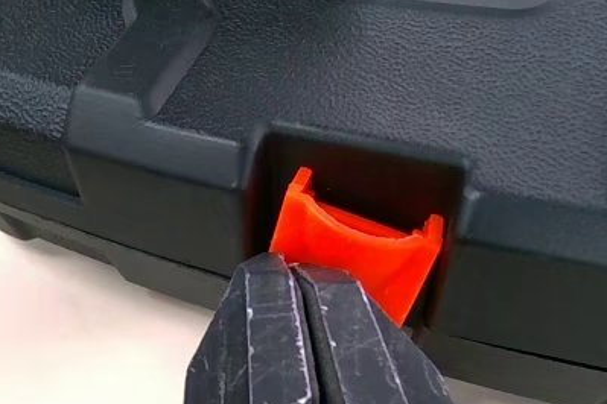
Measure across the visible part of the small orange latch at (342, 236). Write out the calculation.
Actual size ≈ 2.7 cm
Opposite edges: (281, 209), (429, 275)
Apparent size = √((429 − 281)² + (275 − 209)²) = 162 px
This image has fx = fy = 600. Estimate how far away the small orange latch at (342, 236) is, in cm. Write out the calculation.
Depth = focal length × actual size / apparent size = 600 × 2.7 / 162 = 10.0 cm
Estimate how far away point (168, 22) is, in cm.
12.5
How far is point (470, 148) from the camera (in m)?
0.097
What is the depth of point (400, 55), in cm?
11.3
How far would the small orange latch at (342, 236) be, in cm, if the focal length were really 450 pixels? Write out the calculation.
Depth = focal length × actual size / apparent size = 450 × 2.7 / 162 = 7.5 cm
